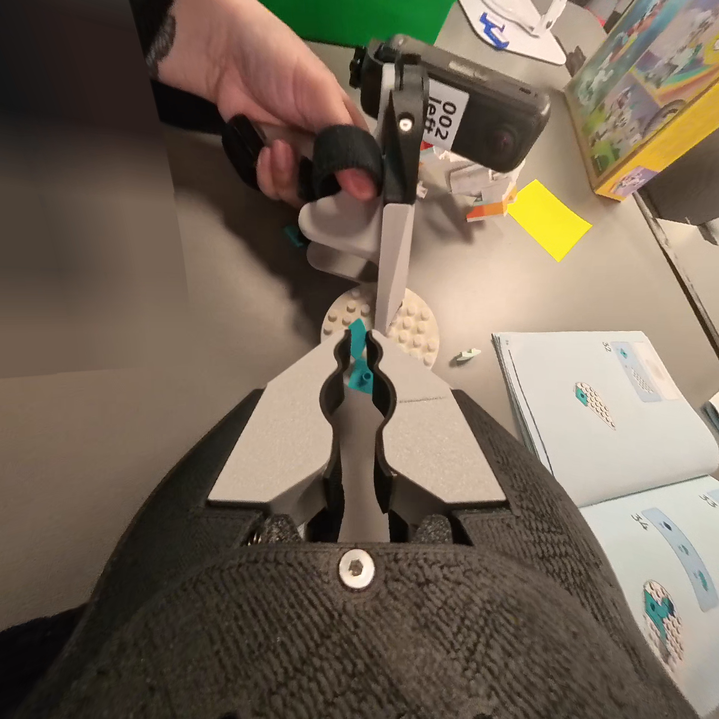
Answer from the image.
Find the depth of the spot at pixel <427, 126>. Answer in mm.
about 208 mm
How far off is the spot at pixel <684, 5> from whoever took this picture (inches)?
about 11.3 in
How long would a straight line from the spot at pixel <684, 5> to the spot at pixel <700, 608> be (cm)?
about 50.5 cm
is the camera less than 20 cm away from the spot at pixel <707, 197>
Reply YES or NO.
NO
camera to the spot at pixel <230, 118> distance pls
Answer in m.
about 0.173 m
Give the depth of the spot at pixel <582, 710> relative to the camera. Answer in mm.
about 37 mm
